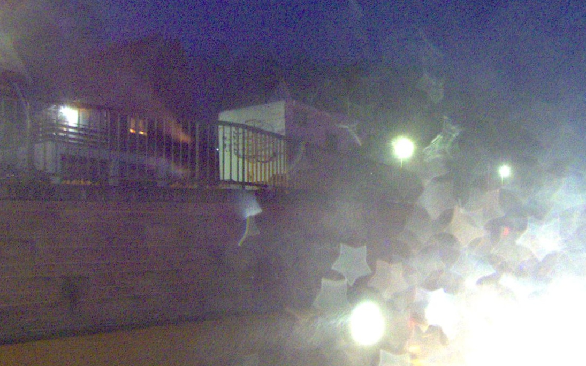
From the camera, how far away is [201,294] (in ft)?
24.5

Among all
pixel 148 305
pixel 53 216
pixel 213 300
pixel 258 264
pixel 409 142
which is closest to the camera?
pixel 53 216

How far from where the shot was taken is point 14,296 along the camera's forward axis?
19.4 feet

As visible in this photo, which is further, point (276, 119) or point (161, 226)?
point (276, 119)

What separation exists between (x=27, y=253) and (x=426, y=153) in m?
61.6

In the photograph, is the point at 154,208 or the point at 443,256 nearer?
the point at 443,256

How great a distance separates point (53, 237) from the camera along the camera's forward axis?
6278 mm

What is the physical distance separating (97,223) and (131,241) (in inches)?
19.6

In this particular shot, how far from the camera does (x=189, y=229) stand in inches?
292

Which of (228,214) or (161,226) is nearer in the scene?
(161,226)

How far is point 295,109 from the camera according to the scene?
559 inches

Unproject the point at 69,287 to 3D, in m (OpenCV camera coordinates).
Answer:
(-2.70, 1.21, 6.29)

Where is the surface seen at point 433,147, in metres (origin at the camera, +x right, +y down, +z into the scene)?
(17.55, -4.27, 67.23)

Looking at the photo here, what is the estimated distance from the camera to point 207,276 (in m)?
7.55

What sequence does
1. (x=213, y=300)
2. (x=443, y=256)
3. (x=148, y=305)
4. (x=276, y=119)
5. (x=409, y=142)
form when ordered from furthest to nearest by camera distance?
(x=409, y=142) > (x=276, y=119) > (x=213, y=300) > (x=148, y=305) > (x=443, y=256)

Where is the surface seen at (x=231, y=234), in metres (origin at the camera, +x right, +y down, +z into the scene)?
(-0.92, 0.74, 7.86)

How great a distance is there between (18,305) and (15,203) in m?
1.12

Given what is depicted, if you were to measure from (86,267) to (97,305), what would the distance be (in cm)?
48

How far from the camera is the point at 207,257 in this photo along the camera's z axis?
24.8ft

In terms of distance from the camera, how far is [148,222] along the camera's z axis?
703cm

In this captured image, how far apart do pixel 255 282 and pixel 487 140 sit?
32.5m

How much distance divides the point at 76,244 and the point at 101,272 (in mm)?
458

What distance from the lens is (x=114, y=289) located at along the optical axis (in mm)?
6666
